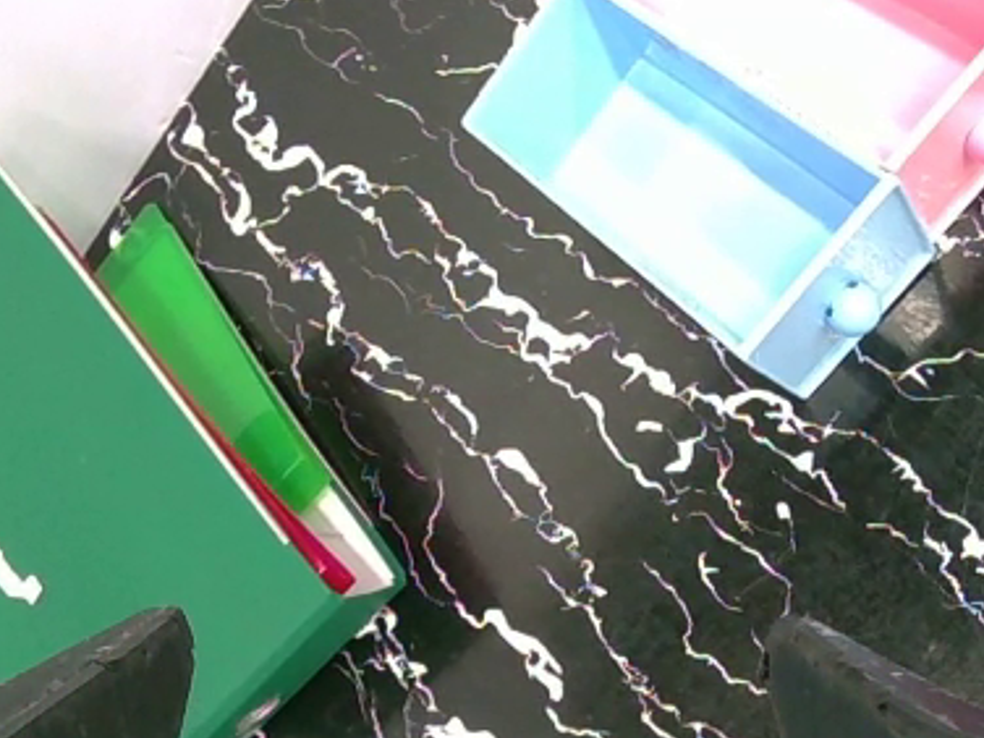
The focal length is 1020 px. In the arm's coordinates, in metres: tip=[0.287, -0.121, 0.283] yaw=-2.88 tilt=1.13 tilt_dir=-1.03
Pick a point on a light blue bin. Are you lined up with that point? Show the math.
Light blue bin: pixel (786, 242)
Where the gripper would land if lowered straight down: (845, 671)
Gap right in the image ~ -0.012 m
Gap up in the image ~ 0.172 m
Image right, in the arm's axes = (cos(yaw), sin(yaw)) = (cos(-2.88), sin(-2.88)) = (-0.966, -0.259)
Image up, in the arm's axes = (-sin(yaw), cos(yaw)) = (0.259, -0.966)
Move = gap right * image right + gap up * image up = -0.012 * (-0.966, -0.259) + 0.172 * (0.259, -0.966) = (0.056, -0.163) m
New position = tip + move = (0.287, -0.121) + (0.056, -0.163) = (0.343, -0.284) m
Distance to move = sqrt(0.056**2 + (-0.163)**2) = 0.172 m
Lined up (within 0.02 m)? 0.172 >= 0.02, so no
